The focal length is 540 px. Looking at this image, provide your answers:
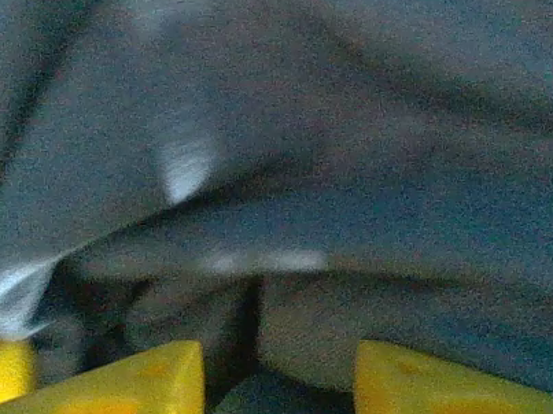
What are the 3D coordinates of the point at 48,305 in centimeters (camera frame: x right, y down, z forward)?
(-4.2, 1.8, 9.9)

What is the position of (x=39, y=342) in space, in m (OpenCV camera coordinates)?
(-0.045, 0.025, 0.102)

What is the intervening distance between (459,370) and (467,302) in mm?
11

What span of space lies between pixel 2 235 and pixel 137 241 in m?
0.022

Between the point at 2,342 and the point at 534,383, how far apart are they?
86 mm

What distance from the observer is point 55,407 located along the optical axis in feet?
0.235

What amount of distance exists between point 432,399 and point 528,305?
0.022 meters

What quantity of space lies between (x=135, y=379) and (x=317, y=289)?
3.6 centimetres

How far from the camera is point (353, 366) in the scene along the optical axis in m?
0.095

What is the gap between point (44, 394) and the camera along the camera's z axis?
2.91 inches

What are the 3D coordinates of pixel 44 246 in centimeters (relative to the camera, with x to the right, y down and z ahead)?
(-3.9, 0.6, 9.0)

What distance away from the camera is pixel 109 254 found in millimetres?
97

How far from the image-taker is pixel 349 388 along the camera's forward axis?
97 mm

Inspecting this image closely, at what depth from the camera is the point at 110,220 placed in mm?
94

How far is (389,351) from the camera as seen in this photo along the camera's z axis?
0.085 metres

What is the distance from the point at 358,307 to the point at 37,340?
60 millimetres

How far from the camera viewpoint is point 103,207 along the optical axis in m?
0.094

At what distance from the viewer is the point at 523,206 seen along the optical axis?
0.272 feet
